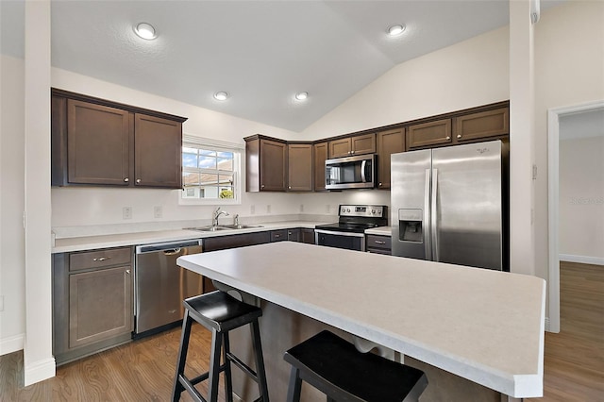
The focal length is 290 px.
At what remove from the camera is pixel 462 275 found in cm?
128

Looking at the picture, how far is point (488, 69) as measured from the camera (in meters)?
3.20

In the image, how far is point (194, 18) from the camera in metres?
2.54

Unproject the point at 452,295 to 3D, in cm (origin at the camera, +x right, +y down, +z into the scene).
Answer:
(53, 33, 100)

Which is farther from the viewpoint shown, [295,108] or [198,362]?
[295,108]

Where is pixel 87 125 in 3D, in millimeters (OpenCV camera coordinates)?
(-1914, -669, 2545)

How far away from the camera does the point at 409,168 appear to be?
3023mm

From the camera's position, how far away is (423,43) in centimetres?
341

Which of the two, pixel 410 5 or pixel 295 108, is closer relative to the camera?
pixel 410 5

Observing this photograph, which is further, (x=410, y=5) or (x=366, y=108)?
(x=366, y=108)

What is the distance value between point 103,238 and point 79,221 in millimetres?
348

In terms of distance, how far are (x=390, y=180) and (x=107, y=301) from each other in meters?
3.23

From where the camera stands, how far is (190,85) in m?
3.33

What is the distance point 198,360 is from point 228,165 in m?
2.67

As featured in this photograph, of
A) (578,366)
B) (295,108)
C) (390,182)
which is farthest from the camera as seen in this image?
(295,108)

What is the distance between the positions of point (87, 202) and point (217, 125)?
5.98ft

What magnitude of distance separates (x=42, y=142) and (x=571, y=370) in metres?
4.27

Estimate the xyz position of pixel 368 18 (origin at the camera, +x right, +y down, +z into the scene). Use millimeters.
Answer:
(683, -1875, 2932)

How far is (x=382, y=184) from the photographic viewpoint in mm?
3719

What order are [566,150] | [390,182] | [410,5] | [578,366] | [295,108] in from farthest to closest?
[566,150]
[295,108]
[390,182]
[410,5]
[578,366]

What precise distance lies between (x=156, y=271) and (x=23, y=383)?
1.10 meters

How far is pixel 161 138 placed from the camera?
3.05 metres

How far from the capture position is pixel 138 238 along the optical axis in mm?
2691
